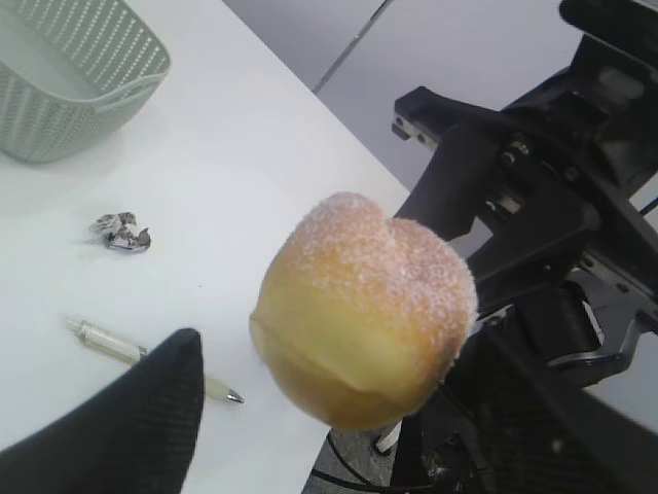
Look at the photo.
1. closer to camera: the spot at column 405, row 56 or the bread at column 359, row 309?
bread at column 359, row 309
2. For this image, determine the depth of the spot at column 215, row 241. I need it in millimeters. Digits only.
496
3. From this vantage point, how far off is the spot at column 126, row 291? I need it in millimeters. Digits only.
409
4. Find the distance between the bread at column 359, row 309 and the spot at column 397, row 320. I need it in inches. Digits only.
0.3
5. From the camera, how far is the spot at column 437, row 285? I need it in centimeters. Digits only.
11.6
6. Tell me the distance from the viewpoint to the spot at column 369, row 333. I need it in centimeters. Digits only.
10.6
